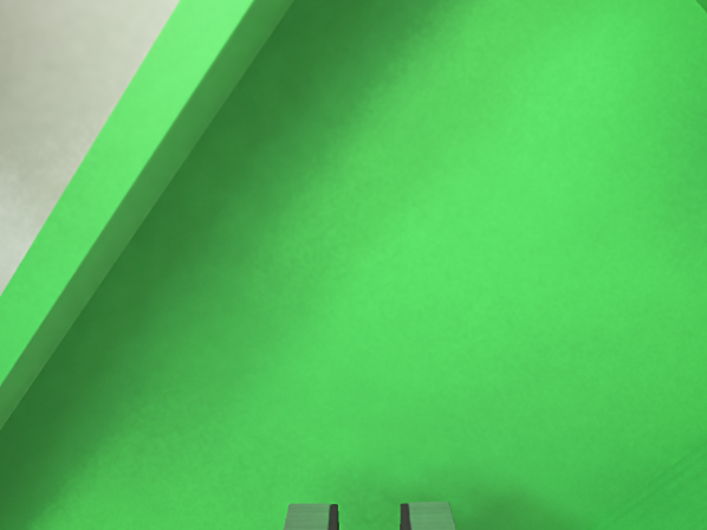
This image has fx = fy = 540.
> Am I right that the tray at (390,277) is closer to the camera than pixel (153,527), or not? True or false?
true
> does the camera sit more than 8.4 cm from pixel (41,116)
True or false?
true
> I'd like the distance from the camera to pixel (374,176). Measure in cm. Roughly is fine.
12 cm
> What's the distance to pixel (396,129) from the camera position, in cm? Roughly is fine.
12 cm
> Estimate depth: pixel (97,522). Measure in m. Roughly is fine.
0.17 m
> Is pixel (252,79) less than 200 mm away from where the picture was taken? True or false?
true
